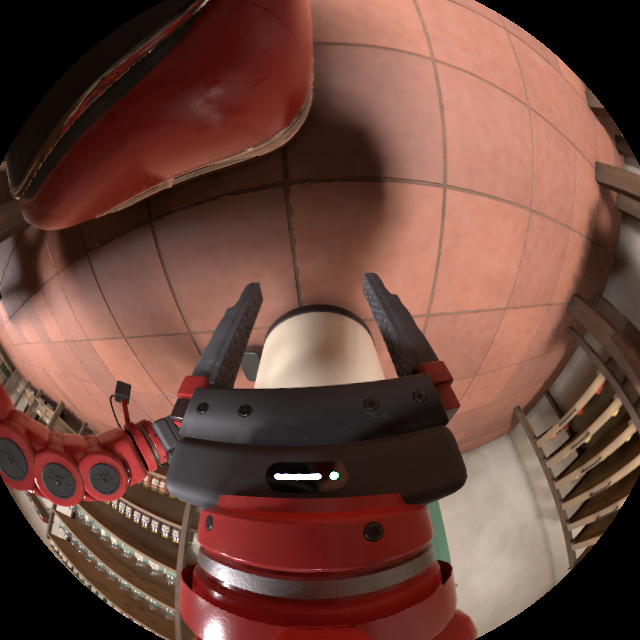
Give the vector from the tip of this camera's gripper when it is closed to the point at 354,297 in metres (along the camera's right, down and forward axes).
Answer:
(0.073, -0.017, 0.242)

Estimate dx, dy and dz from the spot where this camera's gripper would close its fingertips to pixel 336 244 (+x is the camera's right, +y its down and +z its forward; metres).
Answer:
(0.034, -0.102, 0.182)

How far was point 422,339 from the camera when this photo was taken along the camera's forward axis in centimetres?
9.1

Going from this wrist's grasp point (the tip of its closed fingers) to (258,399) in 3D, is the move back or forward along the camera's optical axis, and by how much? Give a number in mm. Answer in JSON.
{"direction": "back", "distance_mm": 106}

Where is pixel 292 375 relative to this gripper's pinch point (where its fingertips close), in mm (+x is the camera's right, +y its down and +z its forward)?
(-30, 100, 109)

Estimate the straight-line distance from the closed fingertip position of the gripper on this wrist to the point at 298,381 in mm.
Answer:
145

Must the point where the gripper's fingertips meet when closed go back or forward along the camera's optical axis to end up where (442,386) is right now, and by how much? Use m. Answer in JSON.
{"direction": "back", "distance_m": 0.097}

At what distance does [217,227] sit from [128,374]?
675mm

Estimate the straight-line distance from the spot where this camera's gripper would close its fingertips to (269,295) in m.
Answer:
0.251

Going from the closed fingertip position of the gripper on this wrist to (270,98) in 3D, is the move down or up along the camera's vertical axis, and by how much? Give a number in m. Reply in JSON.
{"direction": "up", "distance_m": 0.146}

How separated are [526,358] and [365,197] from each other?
892 mm

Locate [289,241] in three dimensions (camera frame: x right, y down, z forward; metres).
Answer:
(-0.051, -0.132, 0.342)

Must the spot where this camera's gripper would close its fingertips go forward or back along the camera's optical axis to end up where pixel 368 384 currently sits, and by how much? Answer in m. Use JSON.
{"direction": "back", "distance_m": 0.104}

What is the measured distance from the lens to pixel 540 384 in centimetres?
75.2

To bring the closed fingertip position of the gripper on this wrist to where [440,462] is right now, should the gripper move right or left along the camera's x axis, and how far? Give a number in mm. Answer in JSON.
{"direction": "right", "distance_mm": 35}

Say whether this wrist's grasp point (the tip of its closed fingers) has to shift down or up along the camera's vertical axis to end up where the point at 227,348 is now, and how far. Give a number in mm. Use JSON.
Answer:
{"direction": "down", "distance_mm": 40}

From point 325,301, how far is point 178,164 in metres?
0.333

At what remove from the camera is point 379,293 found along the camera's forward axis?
131 millimetres

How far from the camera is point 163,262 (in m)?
0.345

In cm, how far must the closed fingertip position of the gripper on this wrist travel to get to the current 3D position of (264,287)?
24.6
